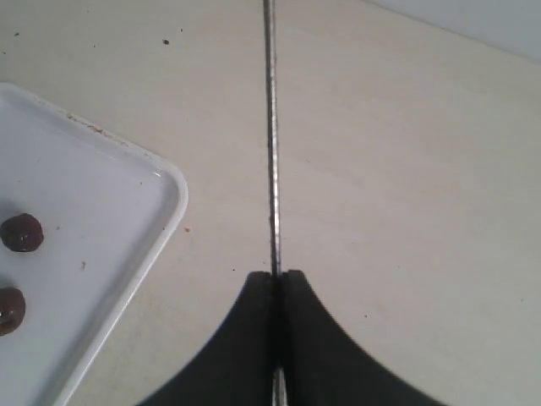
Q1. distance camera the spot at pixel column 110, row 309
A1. I'd say 26 centimeters.

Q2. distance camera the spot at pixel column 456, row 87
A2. I'd say 33 centimeters.

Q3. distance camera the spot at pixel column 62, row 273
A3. I'd say 27 centimeters.

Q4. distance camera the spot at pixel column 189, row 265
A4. I'd say 28 centimeters.

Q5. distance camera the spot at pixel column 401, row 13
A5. I'd say 36 centimeters.

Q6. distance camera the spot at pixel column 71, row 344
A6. I'd say 26 centimeters.

